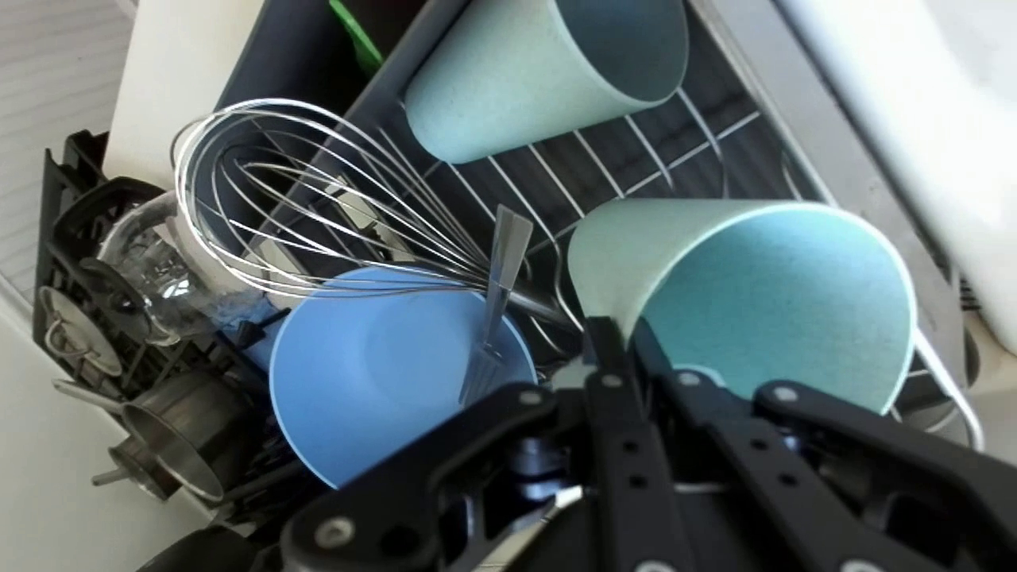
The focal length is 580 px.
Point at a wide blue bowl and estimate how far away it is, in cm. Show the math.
Position in the image: (372, 350)
Edge pixels: (271, 389), (460, 388)
Span in the image = √((460 − 271)² + (389 − 388)²) = 189 px
Physical span ≈ 12.8 cm
Depth = focal length × physical span / span in the image = 580 × 12.8 / 189 = 39.3 cm
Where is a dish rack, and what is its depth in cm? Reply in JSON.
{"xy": [750, 137], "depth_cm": 29.6}
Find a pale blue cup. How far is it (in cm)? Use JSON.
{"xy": [542, 66], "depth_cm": 22.6}
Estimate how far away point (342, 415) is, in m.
0.41
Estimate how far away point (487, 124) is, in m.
0.28
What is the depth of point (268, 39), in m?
0.27
